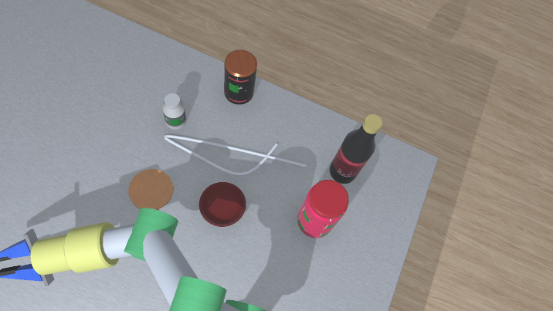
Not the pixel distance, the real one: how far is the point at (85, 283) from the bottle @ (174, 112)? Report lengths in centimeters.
36.1 centimetres
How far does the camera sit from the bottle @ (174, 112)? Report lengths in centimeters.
99.2 centimetres
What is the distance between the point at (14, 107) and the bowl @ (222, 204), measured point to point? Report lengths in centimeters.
48.2 centimetres
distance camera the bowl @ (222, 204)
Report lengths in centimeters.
99.7 centimetres
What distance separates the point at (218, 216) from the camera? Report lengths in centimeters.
98.7 centimetres
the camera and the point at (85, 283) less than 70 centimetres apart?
no
